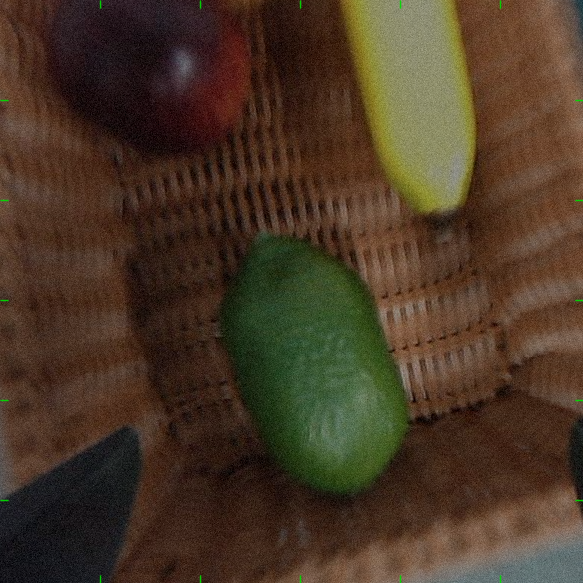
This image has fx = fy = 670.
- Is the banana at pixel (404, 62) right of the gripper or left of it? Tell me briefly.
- Right.
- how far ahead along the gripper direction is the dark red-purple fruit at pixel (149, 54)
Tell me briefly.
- Around 11.0 centimeters forward.
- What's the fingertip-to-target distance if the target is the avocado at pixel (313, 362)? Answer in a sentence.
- I'd put it at 8.2 centimeters.
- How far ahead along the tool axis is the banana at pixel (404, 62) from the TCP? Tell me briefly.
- Roughly 14.3 centimeters ahead of the tips.
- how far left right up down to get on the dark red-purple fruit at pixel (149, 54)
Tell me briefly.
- Roughly 6.4 centimeters left and 6.3 centimeters up.
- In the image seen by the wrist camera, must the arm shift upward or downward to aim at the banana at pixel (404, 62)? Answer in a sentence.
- That's a move up.
